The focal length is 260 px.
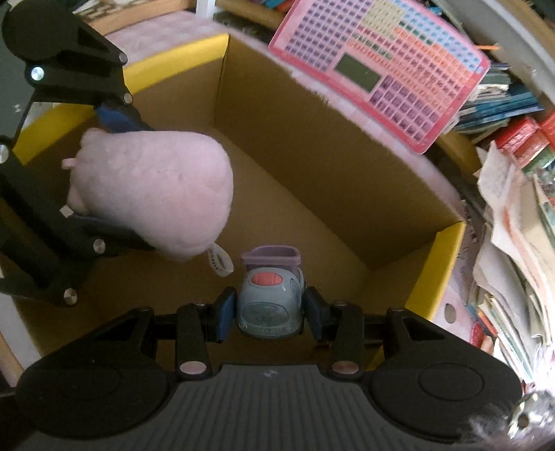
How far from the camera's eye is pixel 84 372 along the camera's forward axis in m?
0.043

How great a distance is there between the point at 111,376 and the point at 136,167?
9.6 cm

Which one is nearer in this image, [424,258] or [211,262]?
[424,258]

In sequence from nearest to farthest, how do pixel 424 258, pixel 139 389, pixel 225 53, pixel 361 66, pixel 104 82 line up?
pixel 139 389
pixel 104 82
pixel 424 258
pixel 225 53
pixel 361 66

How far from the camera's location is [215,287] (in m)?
0.206

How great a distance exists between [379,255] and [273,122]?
15.0 cm

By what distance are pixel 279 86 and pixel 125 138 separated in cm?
11.9

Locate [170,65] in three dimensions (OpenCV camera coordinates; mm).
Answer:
(-71, -120, 150)

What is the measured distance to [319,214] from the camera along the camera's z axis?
0.246m

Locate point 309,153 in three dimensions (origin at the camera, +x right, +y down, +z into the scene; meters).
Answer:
(0.033, -0.063, 0.202)

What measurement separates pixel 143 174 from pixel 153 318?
0.067 m

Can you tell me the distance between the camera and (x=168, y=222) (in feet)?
0.397

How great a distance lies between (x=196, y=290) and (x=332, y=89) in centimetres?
35.3

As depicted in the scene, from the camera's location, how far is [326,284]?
227 millimetres

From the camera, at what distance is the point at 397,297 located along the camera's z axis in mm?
155

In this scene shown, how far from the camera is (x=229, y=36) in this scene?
0.549 feet

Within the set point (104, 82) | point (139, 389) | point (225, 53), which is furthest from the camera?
point (225, 53)

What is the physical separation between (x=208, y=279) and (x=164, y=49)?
38.1cm

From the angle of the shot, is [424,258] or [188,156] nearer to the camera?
[188,156]

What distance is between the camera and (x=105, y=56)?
0.303ft

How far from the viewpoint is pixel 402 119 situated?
1.087 feet

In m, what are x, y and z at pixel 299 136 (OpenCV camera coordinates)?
(0.025, -0.075, 0.196)

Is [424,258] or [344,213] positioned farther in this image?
[344,213]
